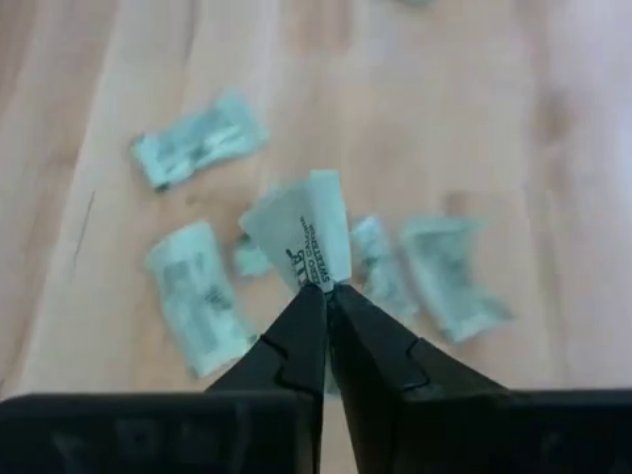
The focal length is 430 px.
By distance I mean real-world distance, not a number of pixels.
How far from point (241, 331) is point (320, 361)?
0.113 meters

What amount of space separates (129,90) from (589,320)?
0.242m

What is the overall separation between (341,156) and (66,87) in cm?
14.8

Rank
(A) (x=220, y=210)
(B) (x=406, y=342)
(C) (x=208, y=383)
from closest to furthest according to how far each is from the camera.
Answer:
1. (B) (x=406, y=342)
2. (C) (x=208, y=383)
3. (A) (x=220, y=210)

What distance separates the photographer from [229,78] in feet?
0.730

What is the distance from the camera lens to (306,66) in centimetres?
22.7

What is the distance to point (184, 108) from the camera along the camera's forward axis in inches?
8.47

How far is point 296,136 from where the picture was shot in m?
0.212

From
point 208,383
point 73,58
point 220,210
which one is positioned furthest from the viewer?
point 73,58

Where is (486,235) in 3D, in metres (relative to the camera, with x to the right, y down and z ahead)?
(0.077, -0.001, 0.198)

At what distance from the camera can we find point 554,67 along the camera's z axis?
23.3 centimetres

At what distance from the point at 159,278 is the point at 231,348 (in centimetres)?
4.3

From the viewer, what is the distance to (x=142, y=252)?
0.618 feet

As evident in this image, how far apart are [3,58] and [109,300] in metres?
0.153

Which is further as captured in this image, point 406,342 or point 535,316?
point 535,316

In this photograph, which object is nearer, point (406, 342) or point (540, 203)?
point (406, 342)

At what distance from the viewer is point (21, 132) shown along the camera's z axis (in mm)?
207

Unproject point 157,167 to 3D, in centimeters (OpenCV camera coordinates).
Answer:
(-7.5, -3.3, 20.0)

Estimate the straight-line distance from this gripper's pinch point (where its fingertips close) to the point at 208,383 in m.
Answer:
0.089

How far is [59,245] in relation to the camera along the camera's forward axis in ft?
0.616

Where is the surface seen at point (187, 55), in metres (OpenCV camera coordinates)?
(-0.069, -0.097, 0.226)

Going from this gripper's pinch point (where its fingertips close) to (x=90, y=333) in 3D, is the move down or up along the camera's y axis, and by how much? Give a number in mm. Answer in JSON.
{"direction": "down", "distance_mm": 22}

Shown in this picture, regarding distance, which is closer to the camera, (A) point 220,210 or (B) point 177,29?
(A) point 220,210

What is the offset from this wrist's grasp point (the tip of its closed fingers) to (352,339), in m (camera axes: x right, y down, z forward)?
(0.001, 0.002, -0.023)

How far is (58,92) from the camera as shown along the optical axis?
21.6 centimetres

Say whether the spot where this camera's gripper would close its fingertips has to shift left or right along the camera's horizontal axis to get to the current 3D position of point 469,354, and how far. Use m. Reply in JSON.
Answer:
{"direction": "right", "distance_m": 0.057}

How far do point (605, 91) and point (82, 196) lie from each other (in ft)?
0.881
